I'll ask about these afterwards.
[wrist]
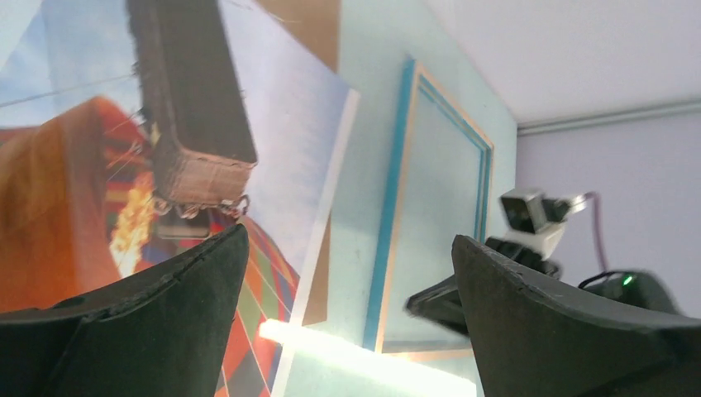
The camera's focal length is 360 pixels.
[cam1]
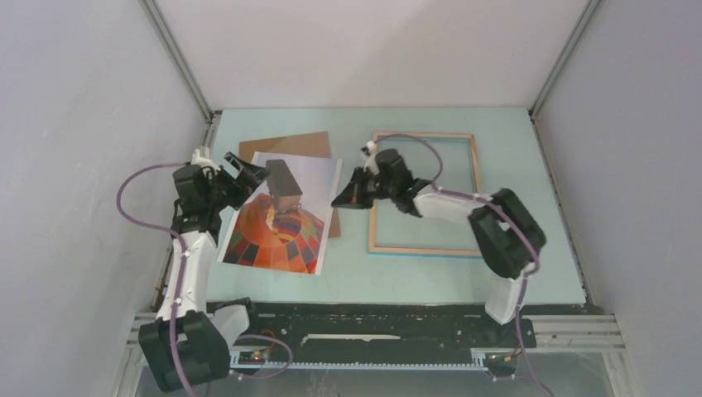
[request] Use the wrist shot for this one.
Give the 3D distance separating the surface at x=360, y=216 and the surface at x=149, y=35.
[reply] 29.0 cm.
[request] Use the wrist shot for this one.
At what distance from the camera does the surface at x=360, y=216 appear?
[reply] 45.6 cm.
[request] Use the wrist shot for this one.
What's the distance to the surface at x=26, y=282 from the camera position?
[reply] 21.3 cm.
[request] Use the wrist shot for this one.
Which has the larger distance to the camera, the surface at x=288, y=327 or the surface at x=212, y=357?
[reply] The surface at x=288, y=327.
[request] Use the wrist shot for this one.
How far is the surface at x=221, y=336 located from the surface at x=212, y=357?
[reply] 0.9 cm.
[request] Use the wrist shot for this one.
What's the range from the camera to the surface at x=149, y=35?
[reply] 27.0 cm.
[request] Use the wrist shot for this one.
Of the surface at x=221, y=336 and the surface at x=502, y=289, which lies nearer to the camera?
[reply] The surface at x=502, y=289.
